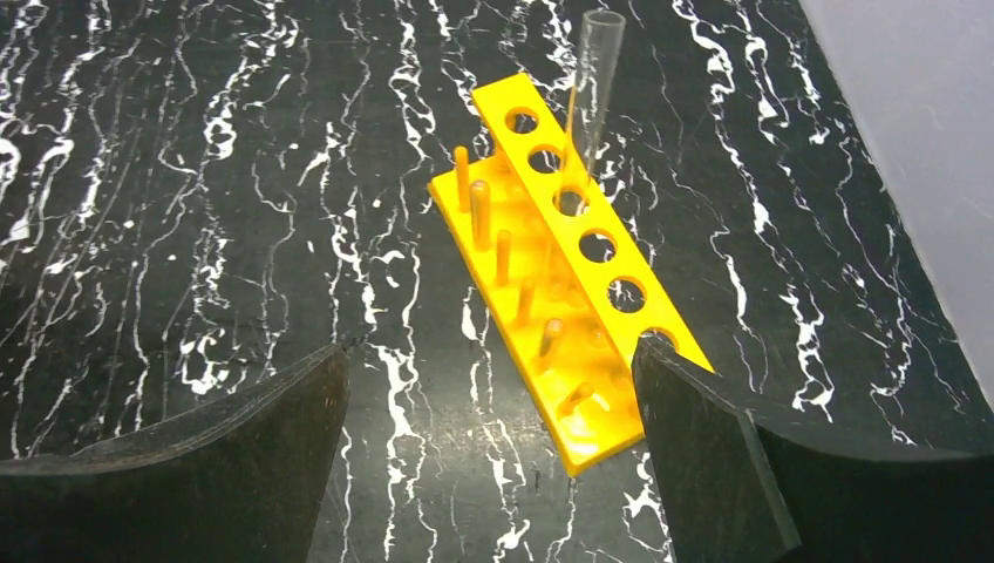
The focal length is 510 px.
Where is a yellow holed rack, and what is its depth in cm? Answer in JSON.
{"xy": [571, 337], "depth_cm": 34.1}
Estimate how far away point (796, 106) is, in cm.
43.8
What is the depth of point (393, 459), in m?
0.323
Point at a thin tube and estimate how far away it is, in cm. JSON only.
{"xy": [601, 32], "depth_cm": 22.5}
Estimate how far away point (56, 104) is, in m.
0.427
